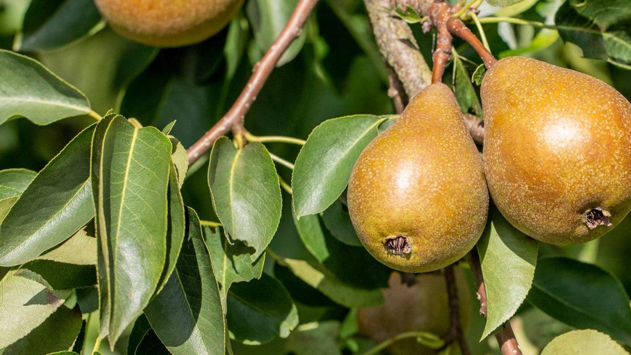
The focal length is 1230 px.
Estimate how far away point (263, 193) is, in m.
0.49
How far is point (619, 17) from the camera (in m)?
0.52
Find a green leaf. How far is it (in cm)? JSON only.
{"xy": [129, 217], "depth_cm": 44.1}
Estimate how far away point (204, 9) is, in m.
0.56
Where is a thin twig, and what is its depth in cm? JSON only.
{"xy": [269, 58], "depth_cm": 54.1}
